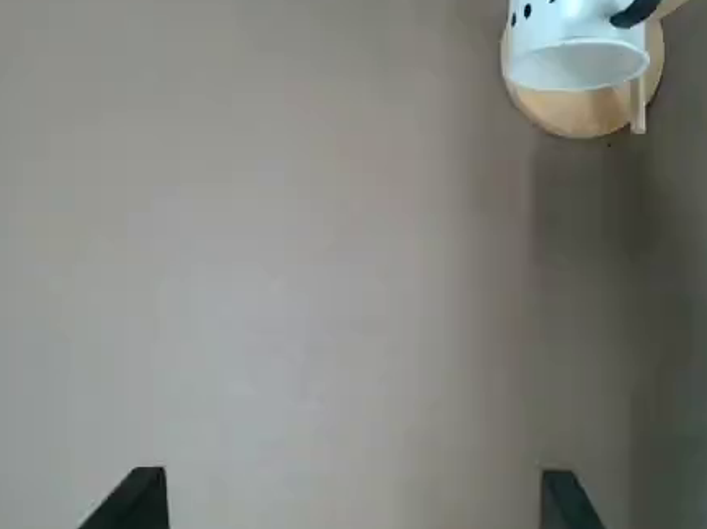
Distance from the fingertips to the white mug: 32.5 cm.
